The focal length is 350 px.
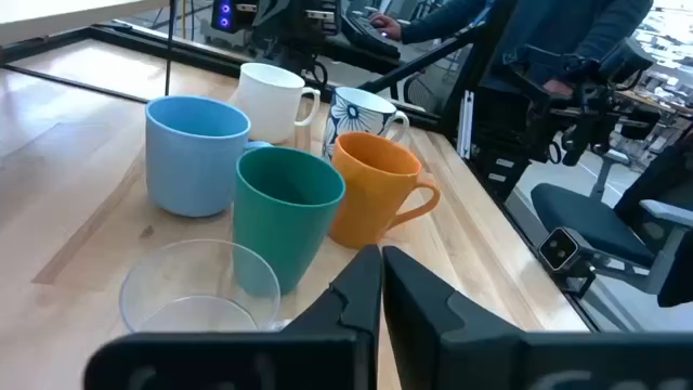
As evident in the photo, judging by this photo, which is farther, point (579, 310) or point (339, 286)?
point (579, 310)

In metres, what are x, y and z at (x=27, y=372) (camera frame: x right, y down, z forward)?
(-0.180, 0.097, 0.195)

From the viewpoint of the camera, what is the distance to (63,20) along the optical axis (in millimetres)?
304

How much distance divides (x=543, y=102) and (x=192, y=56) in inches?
28.81

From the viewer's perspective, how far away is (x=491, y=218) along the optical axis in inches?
19.53

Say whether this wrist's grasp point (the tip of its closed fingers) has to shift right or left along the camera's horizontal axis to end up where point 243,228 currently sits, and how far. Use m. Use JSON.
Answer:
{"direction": "left", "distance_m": 0.085}

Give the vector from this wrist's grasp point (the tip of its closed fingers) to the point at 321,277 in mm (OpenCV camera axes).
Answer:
(-35, 52, 203)

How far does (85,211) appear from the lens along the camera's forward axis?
29.5 cm

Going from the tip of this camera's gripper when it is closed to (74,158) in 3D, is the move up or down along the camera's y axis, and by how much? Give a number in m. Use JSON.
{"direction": "up", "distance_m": 0.058}

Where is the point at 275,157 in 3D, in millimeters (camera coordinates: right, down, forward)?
(-59, -33, 280)

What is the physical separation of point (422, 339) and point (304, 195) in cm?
23.5

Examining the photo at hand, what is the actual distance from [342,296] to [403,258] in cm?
2.8

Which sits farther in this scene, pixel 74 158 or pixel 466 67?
pixel 466 67

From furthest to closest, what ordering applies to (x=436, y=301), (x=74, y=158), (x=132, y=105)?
1. (x=132, y=105)
2. (x=74, y=158)
3. (x=436, y=301)

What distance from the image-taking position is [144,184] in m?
0.343

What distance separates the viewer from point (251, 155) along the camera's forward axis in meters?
0.264

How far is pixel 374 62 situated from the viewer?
1.077 meters

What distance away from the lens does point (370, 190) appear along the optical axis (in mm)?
338

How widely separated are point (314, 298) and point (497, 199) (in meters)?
0.382

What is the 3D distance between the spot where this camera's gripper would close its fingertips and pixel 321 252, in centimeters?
23.6

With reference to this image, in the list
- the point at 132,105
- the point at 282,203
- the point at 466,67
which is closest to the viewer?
the point at 282,203

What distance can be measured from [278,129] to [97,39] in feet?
1.330

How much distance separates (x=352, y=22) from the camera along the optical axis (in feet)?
3.472

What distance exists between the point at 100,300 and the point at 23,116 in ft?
0.897

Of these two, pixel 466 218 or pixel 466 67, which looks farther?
pixel 466 67

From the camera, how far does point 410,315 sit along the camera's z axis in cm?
7.2

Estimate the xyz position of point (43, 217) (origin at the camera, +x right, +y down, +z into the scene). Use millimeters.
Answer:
(-245, 15, 278)
